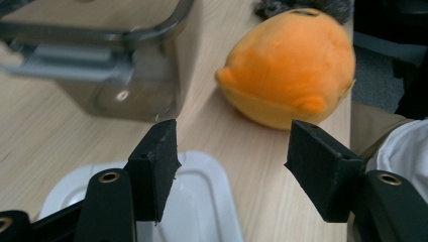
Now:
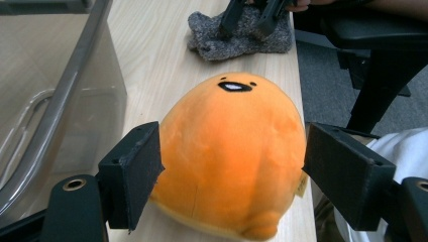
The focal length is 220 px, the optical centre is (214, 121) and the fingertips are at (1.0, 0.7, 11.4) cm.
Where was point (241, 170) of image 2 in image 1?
[303, 62]
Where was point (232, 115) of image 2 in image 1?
[301, 27]
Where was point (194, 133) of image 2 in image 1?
[269, 37]
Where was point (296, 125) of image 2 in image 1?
[349, 49]
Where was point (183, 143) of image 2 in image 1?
[260, 44]
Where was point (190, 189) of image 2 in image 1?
[262, 71]
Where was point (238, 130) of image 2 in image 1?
[304, 36]
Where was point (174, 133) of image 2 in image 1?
[252, 40]
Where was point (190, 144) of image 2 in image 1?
[266, 43]
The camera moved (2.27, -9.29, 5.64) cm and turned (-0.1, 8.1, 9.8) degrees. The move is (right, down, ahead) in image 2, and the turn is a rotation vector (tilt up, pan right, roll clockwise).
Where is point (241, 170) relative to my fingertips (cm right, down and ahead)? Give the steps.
Same point in image 1: (303, 62)
Lens distortion: small
Corrected for the turn = (303, 62) rotated by (0.1, -8.1, -9.8) degrees = (258, 53)
Shift in y = 53 - 170 = -117 px
Pixels from centre = 53 - 121 = -68 px
Depth = (focal length · move down - pixels from centre · move ahead) / shift = (220 · (-9.29) - (-68) · 5.64) / (-117) = (-2043.8 - (-383.52)) / (-117) = -1660.28 / (-117) = 14.2 cm
Right of the camera = (x - centre x) · depth / focal length = (241 - 214) · 14.2 / 220 = 1.7 cm
Down from the camera = (y - centre y) · depth / focal length = (170 - 121) · 14.2 / 220 = 3.2 cm
From the fingertips = (right, down, depth) - fingertips = (1.7, 3.2, 14.2) - (1.0, 0.7, 11.4) = (0.7, 2.5, 2.8) cm
Between the fingers? no
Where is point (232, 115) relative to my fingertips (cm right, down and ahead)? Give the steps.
Same point in image 1: (301, 27)
Lens distortion: small
Corrected for the turn = (301, 27) rotated by (0.1, -8.1, -9.8) degrees = (251, 20)
Shift in y = 20 - 115 = -95 px
Pixels from centre = 20 - 121 = -101 px
Depth = (focal length · move down - pixels from centre · move ahead) / shift = (220 · (-9.29) - (-101) · 5.64) / (-95) = (-2043.8 - (-569.64)) / (-95) = -1474.16 / (-95) = 15.5 cm
Right of the camera = (x - centre x) · depth / focal length = (232 - 214) · 15.5 / 220 = 1.3 cm
Down from the camera = (y - centre y) · depth / focal length = (115 - 121) · 15.5 / 220 = -0.4 cm
From the fingertips = (right, down, depth) - fingertips = (1.3, -0.4, 15.5) - (1.0, 0.7, 11.4) = (0.3, -1.1, 4.1) cm
Between the fingers? no
